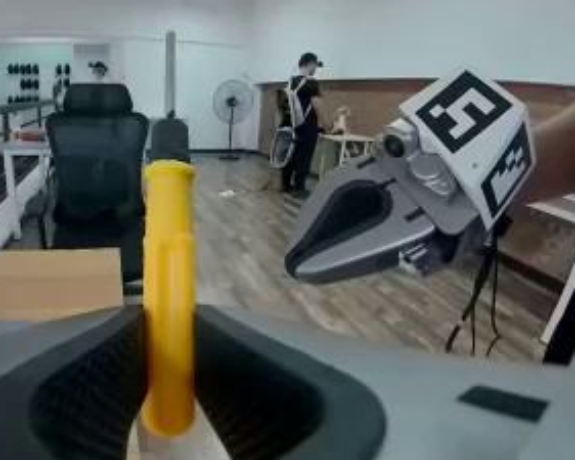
the spot at [197, 76] depth value	4.75 m
the spot at [209, 117] depth value	5.12 m
the spot at [285, 234] depth value	2.74 m
the spot at [27, 68] depth value	3.35 m
the spot at [48, 80] depth value	3.64 m
the spot at [37, 176] depth value	2.49 m
